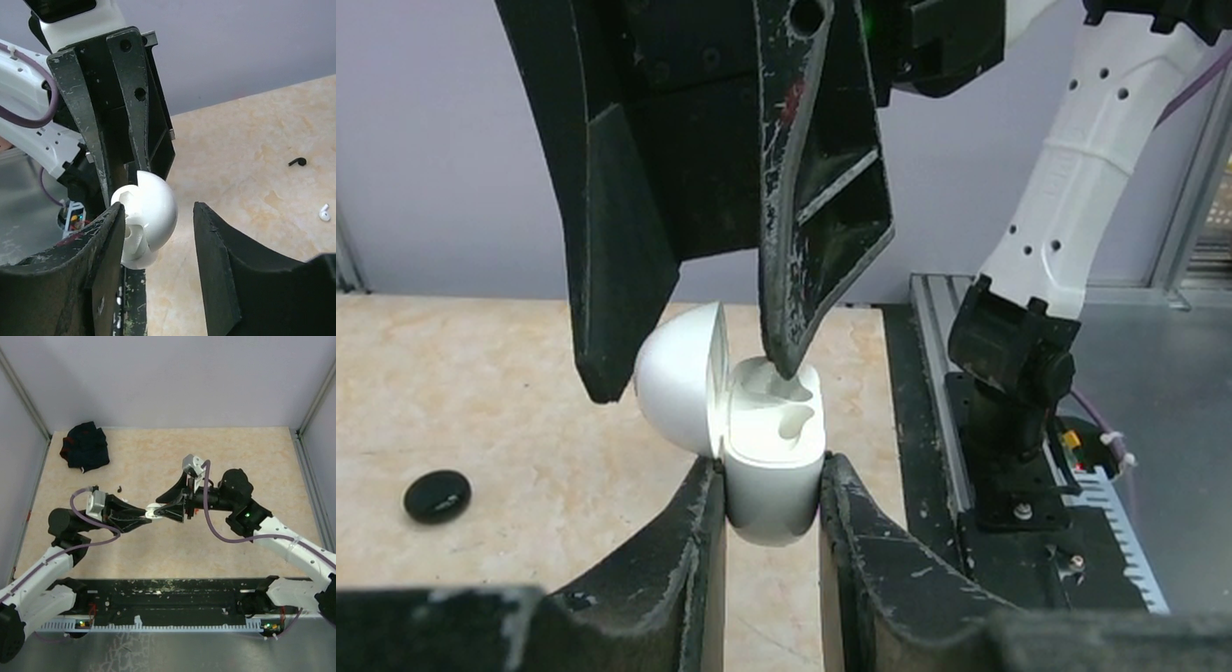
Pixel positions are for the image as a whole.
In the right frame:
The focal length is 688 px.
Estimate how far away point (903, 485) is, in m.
0.579
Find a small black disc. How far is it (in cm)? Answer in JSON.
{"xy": [438, 495], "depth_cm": 52.9}
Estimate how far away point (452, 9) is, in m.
0.701
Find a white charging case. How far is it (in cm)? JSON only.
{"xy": [773, 462], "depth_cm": 12.8}
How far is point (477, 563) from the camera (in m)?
0.496
